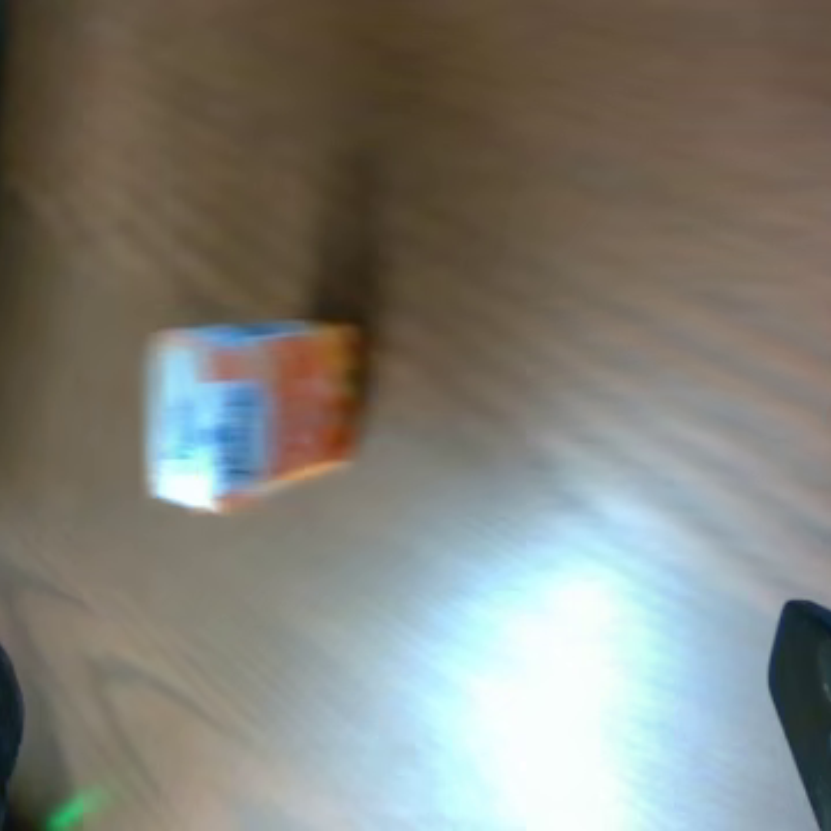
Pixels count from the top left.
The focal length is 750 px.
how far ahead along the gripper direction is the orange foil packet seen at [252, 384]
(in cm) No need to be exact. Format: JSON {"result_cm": 14}
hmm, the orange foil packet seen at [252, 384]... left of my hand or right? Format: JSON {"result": "left"}
